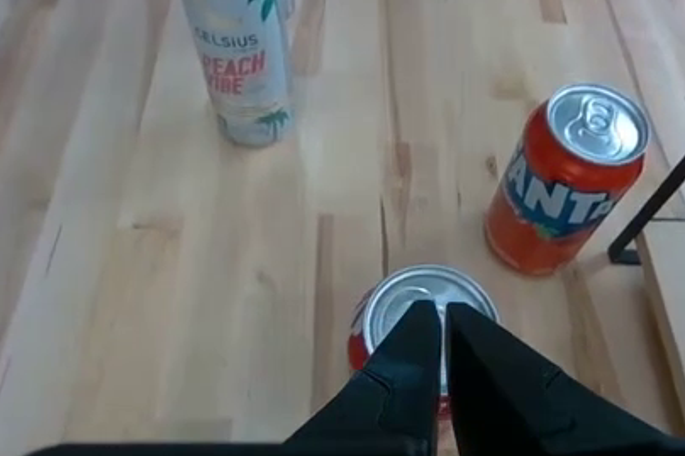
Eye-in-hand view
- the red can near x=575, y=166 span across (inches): 2.4
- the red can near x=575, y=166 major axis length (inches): 4.8
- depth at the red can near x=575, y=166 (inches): 10.7
